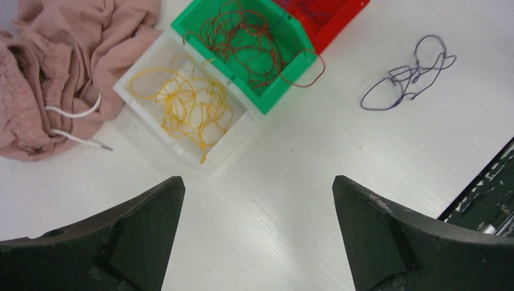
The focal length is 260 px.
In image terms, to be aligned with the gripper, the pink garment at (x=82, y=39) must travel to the right.
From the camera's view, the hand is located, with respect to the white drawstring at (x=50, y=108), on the right.
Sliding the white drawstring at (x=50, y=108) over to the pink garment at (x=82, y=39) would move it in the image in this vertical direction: up.
